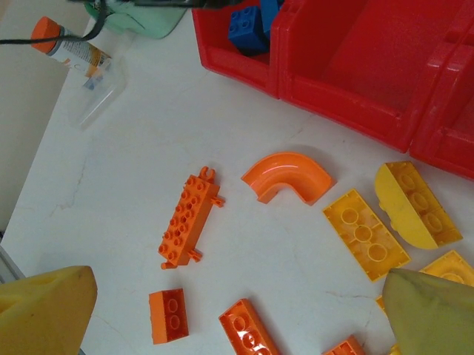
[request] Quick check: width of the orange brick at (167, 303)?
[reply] Maybe 3.6 centimetres.
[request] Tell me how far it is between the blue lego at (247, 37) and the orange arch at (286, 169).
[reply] It's about 14.9 centimetres.
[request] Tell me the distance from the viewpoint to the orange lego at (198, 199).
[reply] Depth: 30.8 centimetres.
